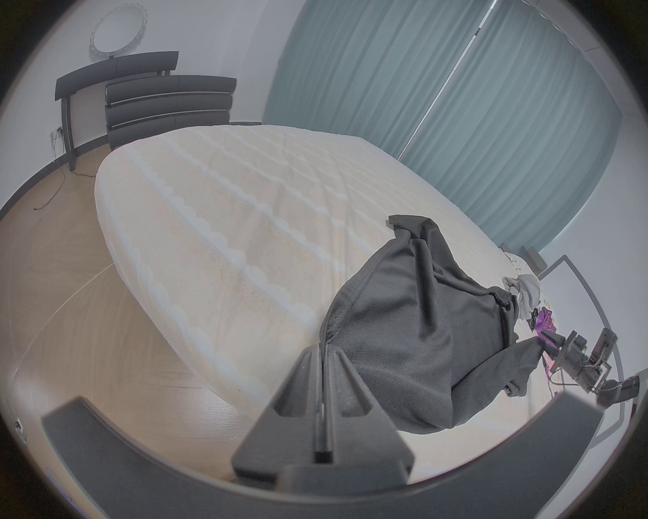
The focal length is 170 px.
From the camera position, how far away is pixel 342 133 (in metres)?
1.452

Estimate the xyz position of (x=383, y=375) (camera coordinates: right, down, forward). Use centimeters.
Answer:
(5.0, 9.6, 12.4)

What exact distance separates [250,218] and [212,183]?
0.091 meters

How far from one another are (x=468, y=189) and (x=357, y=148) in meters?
1.147

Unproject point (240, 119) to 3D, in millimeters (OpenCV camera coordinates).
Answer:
(-938, -1584, 1541)

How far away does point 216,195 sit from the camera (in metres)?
0.198

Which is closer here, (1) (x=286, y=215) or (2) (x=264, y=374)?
(2) (x=264, y=374)

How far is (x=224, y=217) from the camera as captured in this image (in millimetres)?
183

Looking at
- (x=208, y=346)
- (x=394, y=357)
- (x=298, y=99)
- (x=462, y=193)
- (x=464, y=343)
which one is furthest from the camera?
(x=298, y=99)

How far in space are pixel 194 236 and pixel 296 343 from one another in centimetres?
14.5

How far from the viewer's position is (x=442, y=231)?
0.464 metres

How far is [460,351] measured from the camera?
191 millimetres

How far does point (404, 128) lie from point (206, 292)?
1.733 m

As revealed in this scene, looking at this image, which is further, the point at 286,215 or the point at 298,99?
the point at 298,99

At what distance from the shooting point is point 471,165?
1.062 meters

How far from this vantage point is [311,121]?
59.36 inches

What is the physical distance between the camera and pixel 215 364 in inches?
4.20

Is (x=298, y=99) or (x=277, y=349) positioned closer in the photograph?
(x=277, y=349)

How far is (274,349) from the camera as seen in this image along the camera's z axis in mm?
127

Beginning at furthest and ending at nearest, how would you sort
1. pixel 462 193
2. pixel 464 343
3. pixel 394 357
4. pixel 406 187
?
1. pixel 462 193
2. pixel 406 187
3. pixel 464 343
4. pixel 394 357

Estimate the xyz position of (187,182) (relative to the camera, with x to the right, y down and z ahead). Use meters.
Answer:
(-0.188, -0.106, 0.192)

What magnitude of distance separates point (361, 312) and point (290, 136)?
55.9 centimetres

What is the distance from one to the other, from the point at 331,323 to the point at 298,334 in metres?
0.030
